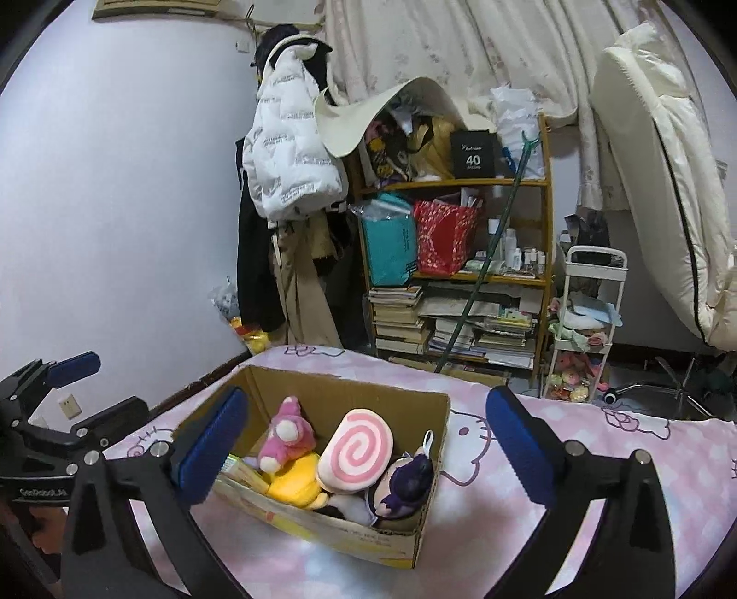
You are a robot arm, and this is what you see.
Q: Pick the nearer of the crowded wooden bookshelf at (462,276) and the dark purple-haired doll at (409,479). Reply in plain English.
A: That's the dark purple-haired doll.
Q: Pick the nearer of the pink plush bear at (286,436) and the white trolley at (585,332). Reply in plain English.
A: That's the pink plush bear.
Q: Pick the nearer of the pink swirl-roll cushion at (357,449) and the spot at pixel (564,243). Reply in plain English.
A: That's the pink swirl-roll cushion at (357,449).
